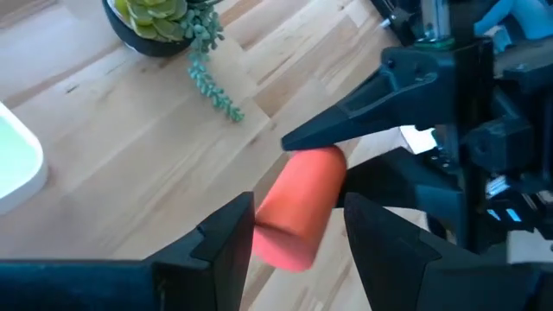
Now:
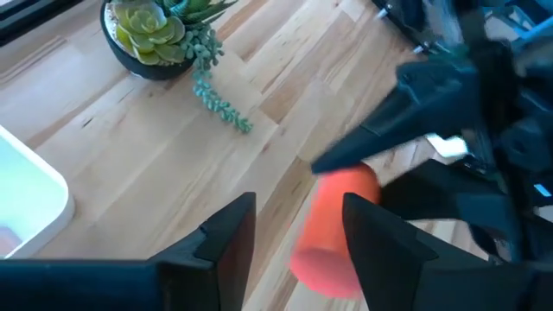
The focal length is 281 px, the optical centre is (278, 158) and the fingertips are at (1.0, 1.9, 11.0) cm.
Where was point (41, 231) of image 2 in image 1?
[5, 194]
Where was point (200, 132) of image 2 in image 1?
[189, 116]
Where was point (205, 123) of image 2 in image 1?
[195, 108]
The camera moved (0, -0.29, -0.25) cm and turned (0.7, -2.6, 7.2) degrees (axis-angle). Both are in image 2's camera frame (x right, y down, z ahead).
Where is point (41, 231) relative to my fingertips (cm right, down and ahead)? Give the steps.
In image 1: (5, 194)
Lens distortion: small
Without the rotation = (5, 194) rotated by (-0.7, 2.6, -7.2) degrees = (35, 228)
Shift in x = 35 − 41 = -6 px, too small to triangulate
Depth by eye ≈ 19.3 cm
Right of the camera ≈ -16.5 cm
Down from the camera ≈ 5.2 cm
From the fingertips = (right, down, depth) − fingertips = (-16.5, 5.2, 19.3) − (1.0, 1.9, 11.0) = (-17.5, 3.3, 8.3) cm
Between the fingers? no
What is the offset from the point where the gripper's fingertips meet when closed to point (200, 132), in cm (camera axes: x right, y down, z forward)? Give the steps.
In image 1: (189, 116)
Lens distortion: small
Without the rotation = (189, 116) rotated by (-0.7, 2.6, -7.2) degrees = (199, 131)
Shift in x = 199 − 200 = -1 px, too small to triangulate
Depth by eye ≈ 34.4 cm
Right of the camera = (x − centre x) × depth / focal length = (200 − 278) × 34.4 / 281 = -9.5 cm
Down from the camera = (y − centre y) × depth / focal length = (132 − 158) × 34.4 / 281 = -3.2 cm
From the fingertips = (right, down, depth) − fingertips = (-9.5, -3.2, 34.4) − (1.0, 1.9, 11.0) = (-10.5, -5.1, 23.4) cm
Between the fingers? no
